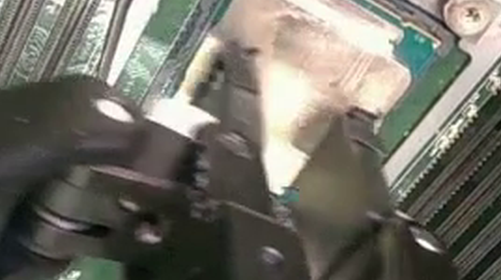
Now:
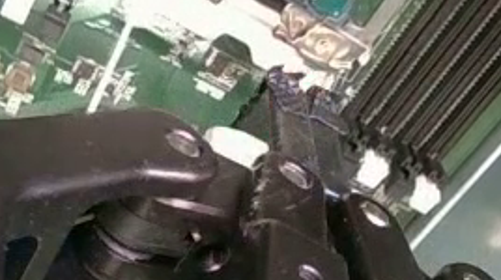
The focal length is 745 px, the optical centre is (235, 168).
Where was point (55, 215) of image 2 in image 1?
on the gripper
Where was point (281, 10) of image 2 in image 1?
hidden
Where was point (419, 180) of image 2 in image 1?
out of view
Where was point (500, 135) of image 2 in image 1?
out of view
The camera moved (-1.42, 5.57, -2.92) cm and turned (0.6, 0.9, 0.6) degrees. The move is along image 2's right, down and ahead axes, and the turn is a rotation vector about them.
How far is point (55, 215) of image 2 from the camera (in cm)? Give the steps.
Match in image 1: it moves with the camera, so can't triangulate
Estimated depth ≈ 9.3 cm
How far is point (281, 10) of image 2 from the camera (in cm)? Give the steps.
Match in image 1: hidden, so can't triangulate
Estimated depth ≈ 21.1 cm
